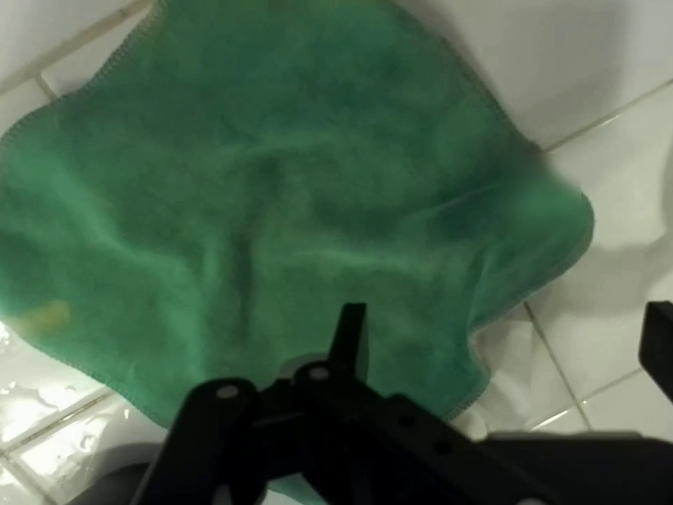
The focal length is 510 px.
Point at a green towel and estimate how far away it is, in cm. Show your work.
Position in the image: (282, 170)
Endpoints: (89, 83), (486, 374)
Span in pixels = √((486 − 89)² + (374 − 83)²) = 492 px
Real span ≈ 18.3 cm
Depth = focal length × real span ÷ span in pixels = 510 × 18.3 ÷ 492 = 19.0 cm
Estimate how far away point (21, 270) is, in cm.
19.5
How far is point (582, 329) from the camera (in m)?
0.235
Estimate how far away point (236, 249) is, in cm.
20.0
